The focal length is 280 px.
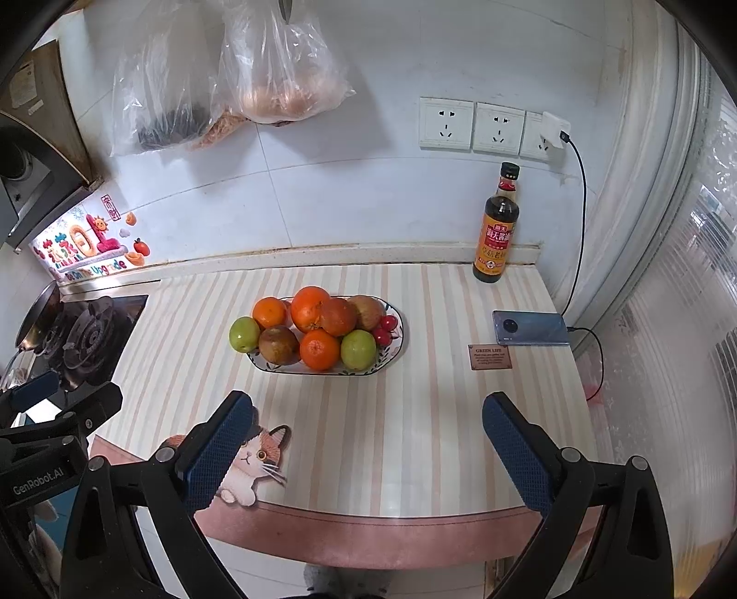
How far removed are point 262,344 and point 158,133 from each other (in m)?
0.368

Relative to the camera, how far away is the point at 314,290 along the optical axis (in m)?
0.459

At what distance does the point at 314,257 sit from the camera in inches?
23.38

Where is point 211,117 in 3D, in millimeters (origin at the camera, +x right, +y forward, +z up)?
(-229, 299, 288)

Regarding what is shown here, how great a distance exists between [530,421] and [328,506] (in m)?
0.320

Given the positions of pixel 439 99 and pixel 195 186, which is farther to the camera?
pixel 195 186

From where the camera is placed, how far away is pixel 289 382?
1.456ft

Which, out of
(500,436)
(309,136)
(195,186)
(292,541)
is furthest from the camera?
(195,186)

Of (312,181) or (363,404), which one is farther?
(312,181)

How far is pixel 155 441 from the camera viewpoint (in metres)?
0.374

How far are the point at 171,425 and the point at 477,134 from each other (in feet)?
2.364

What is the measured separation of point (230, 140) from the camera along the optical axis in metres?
0.385

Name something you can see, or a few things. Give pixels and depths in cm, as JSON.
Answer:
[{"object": "oval plate", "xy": [395, 343], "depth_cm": 44.9}]

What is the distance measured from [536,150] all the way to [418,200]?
0.798 feet

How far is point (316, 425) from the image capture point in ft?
1.296

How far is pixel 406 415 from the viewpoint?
15.55 inches

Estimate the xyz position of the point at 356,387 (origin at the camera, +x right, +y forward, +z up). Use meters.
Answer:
(-0.017, 0.431, -0.115)

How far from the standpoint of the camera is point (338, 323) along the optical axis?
1.321ft
